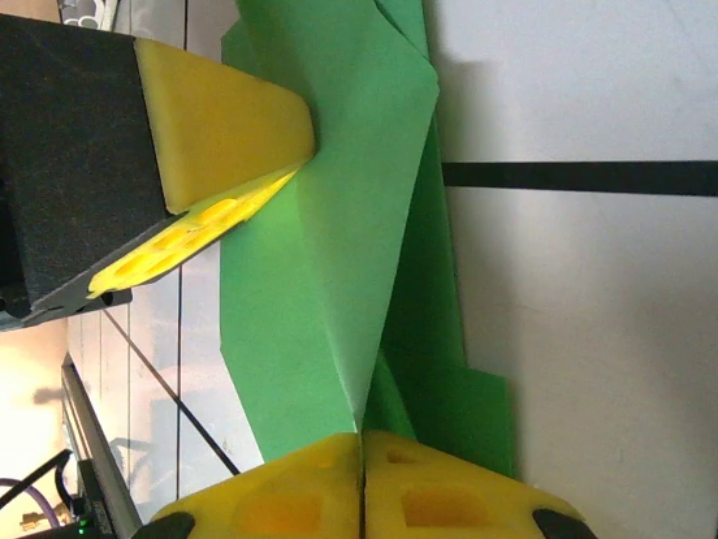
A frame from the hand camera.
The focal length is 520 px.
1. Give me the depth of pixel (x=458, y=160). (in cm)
8.7 centimetres
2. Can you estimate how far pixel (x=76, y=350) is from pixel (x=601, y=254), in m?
0.558 metres
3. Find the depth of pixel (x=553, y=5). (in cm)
7.2 centimetres
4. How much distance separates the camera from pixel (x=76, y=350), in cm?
51.6 centimetres
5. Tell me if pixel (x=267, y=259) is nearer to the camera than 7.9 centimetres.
no
